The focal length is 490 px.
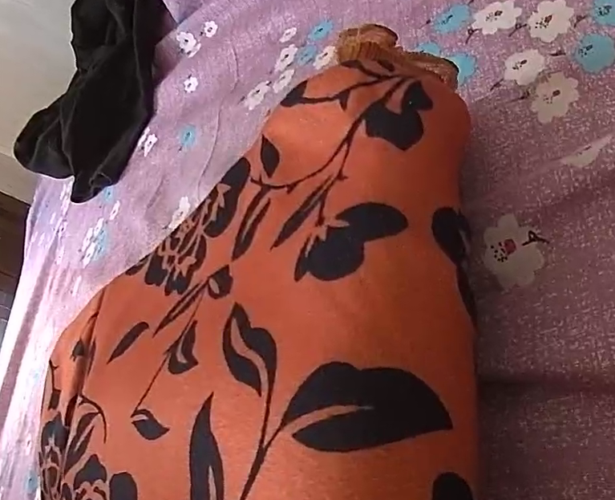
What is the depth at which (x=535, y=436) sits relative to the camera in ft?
0.36

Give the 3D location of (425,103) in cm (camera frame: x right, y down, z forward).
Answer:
(3.4, -4.4, 14.0)

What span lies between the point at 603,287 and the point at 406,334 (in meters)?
0.06

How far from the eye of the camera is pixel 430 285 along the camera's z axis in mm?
107

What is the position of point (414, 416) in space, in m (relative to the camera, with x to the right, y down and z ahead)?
(0.021, 0.031, 0.089)

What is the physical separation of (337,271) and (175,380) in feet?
0.22

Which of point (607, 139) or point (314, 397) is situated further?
point (607, 139)

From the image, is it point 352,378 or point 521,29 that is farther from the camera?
point 521,29

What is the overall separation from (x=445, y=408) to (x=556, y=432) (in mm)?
40

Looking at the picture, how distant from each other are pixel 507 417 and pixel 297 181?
0.09 meters

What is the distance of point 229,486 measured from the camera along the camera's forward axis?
0.337 ft

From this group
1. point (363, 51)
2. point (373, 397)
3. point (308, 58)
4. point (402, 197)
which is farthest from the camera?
point (308, 58)

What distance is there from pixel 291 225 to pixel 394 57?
0.231 feet

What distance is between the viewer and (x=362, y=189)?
124mm

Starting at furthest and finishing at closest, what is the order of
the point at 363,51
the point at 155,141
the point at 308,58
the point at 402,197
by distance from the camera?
1. the point at 155,141
2. the point at 308,58
3. the point at 363,51
4. the point at 402,197

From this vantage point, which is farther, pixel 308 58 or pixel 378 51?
pixel 308 58

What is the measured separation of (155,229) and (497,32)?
27.6 cm

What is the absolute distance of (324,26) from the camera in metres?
0.33

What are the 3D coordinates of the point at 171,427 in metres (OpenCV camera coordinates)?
(-0.041, 0.051, 0.136)

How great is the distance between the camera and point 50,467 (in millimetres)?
208

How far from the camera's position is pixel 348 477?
8.4 cm

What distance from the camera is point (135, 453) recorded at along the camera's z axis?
0.15 meters

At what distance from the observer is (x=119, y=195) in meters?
0.50
